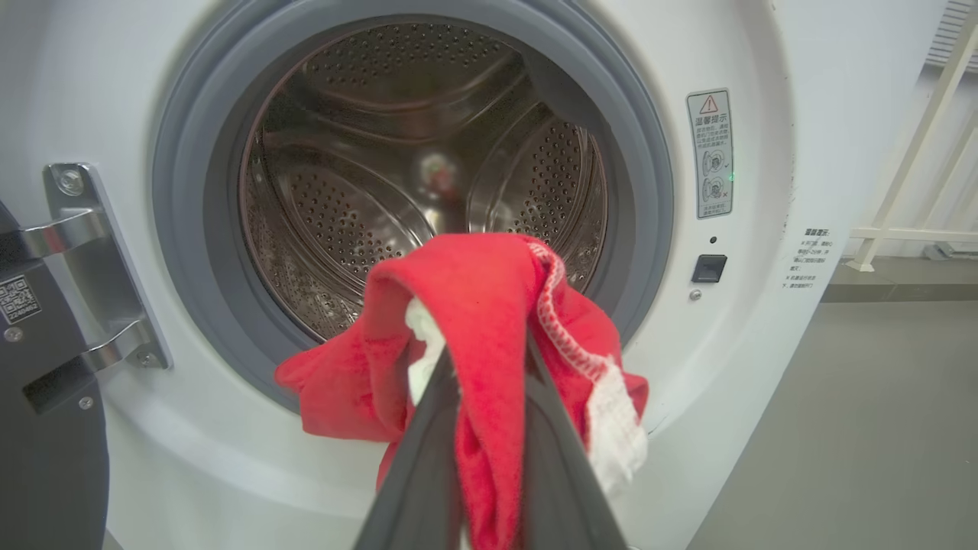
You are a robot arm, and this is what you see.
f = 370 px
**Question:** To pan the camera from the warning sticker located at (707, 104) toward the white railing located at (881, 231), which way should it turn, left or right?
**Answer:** right

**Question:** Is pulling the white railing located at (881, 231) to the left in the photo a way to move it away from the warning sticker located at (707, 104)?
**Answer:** no

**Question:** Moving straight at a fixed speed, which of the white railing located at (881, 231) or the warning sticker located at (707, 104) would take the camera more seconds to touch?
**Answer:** the white railing

